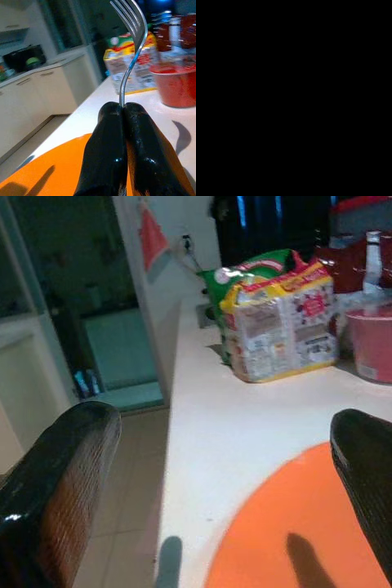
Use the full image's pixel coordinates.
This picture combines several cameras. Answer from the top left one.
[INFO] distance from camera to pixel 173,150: 0.065 m.
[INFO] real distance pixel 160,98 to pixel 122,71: 0.130 m.
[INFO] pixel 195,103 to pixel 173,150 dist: 0.299 m.
